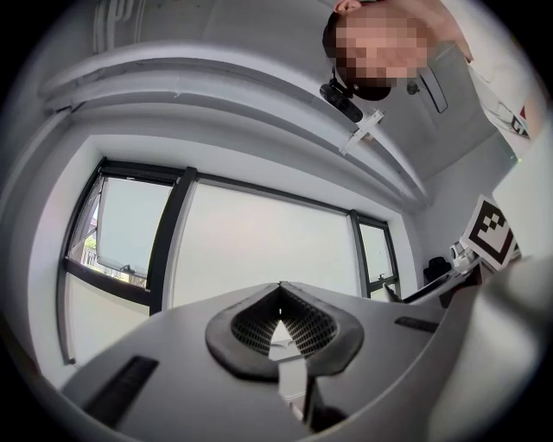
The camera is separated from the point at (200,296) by 63.8 cm.
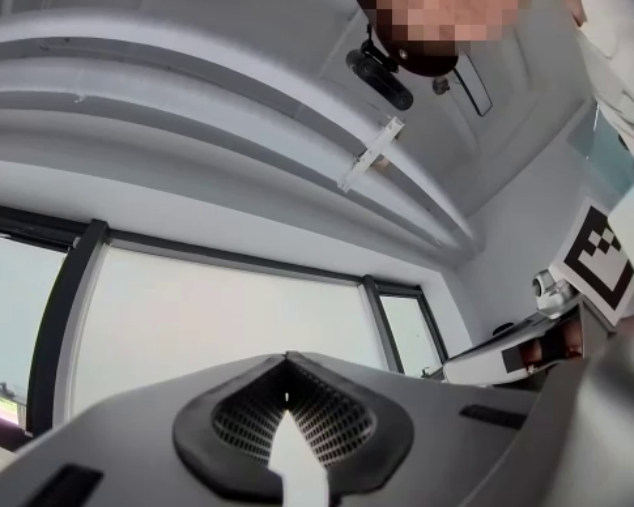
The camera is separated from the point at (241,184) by 82.8 cm.
